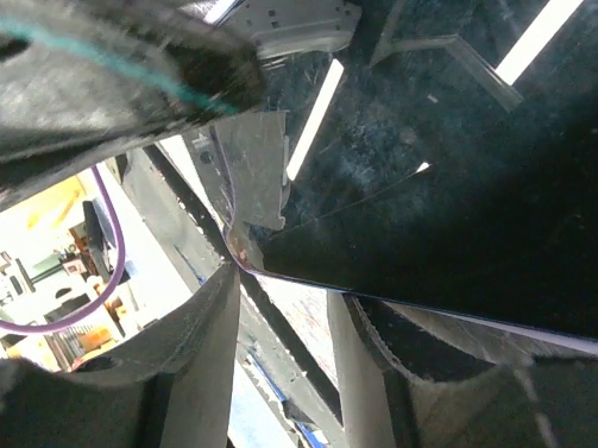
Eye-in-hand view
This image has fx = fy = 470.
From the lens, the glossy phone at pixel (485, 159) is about 83 millimeters away.
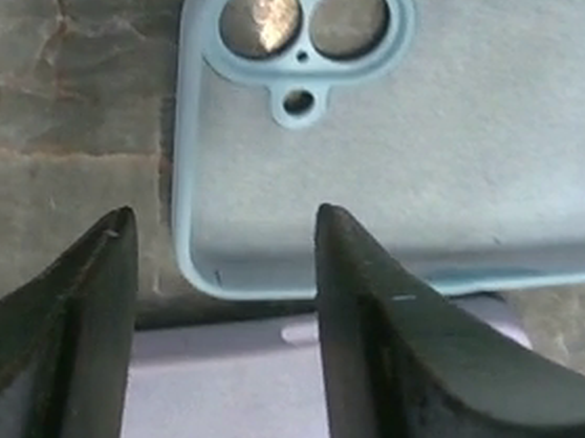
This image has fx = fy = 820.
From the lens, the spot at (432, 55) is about 169 millimeters away.
